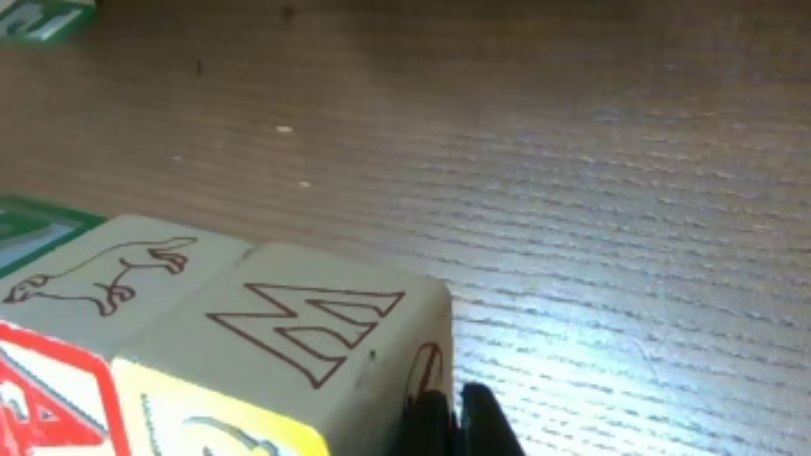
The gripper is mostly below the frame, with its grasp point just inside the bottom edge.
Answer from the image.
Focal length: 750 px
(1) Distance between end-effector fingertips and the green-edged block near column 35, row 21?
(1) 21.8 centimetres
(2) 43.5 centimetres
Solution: 1
